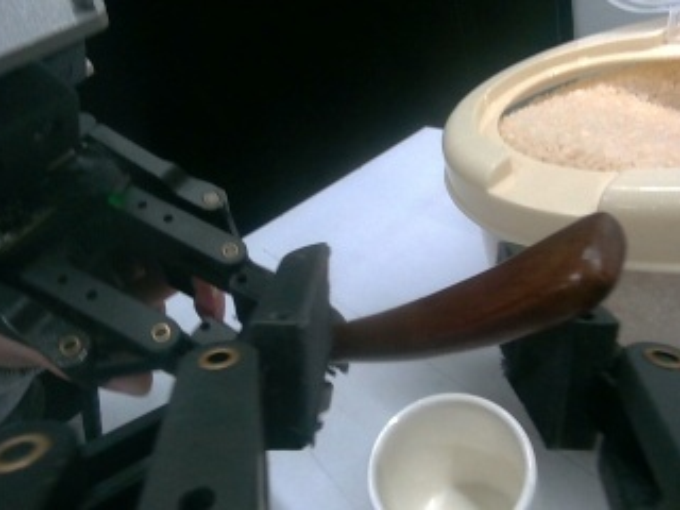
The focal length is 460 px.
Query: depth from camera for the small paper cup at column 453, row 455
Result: 210 mm from the camera.
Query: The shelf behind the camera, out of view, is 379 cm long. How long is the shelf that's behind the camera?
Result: The shelf behind the camera is 379 cm long.
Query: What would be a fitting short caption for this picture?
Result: Robot gripper at a white table
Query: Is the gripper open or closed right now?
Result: The gripper is open, with a wide gap between its two jaws.
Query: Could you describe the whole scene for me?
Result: A black mechanical gripper reaches over a white surface, with a dark brown, glossy wooden handle-like object by its jaws. Below is a small white cup, and at the upper right is a cream-coloured container filled with pale grains that look like rice. Part of a person's hand shows behind the gripper on the left, and the background is dark.
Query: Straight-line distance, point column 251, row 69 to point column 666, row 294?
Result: approx 1108 mm
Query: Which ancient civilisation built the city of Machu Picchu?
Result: The Inca
